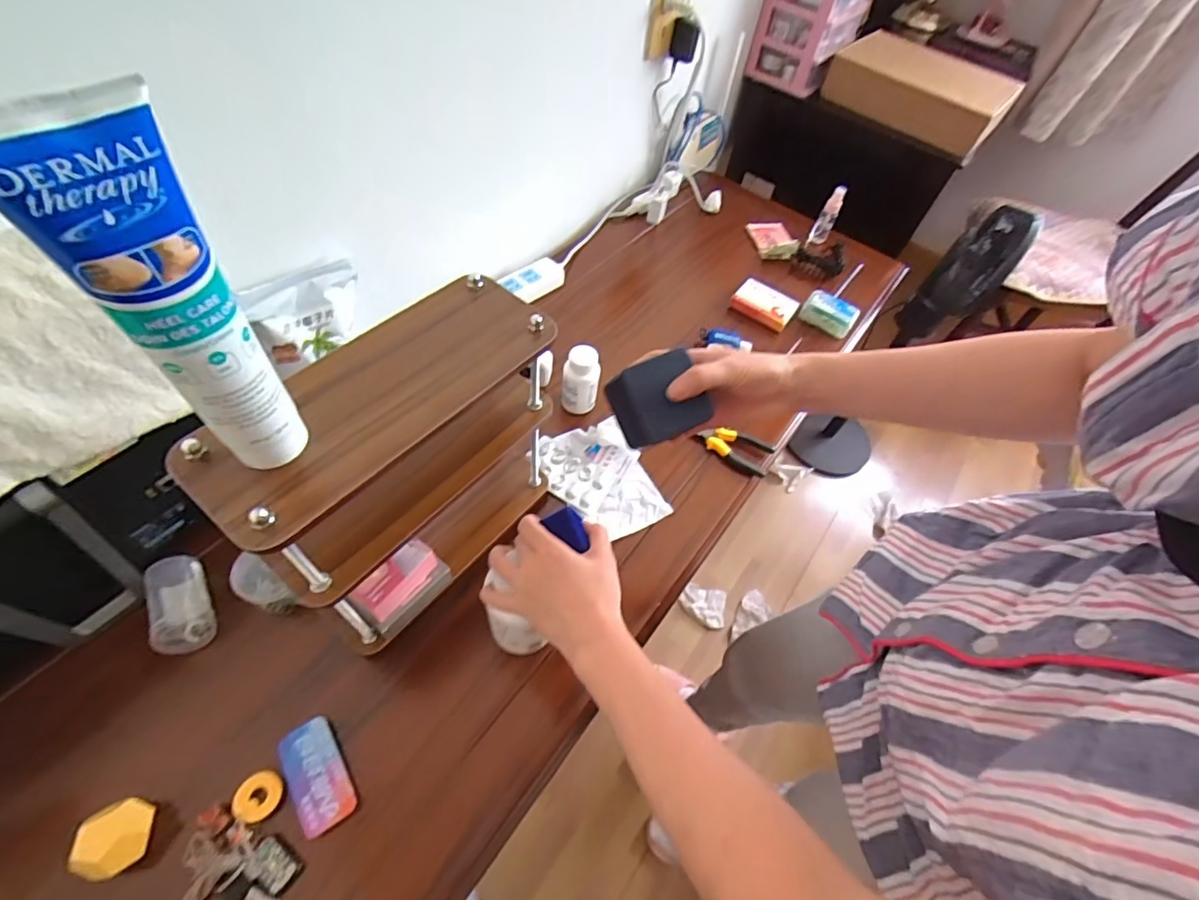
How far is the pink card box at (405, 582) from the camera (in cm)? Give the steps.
Endpoints: (363, 621), (436, 554)
Physical size ≈ 10.3 cm
Size in pixels = √((436 − 363)² + (621 − 554)²) = 99 px
Focal length ≈ 530 px
Distance from the camera = focal length × physical size / size in pixels = 530 × 10.3 / 99 = 55.1 cm
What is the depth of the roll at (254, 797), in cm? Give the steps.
Endpoints: (257, 771), (257, 824)
Physical size ≈ 4.9 cm
Size in pixels = 824 − 771 = 53 px
Distance from the camera = focal length × physical size / size in pixels = 530 × 4.9 / 53 = 49.0 cm
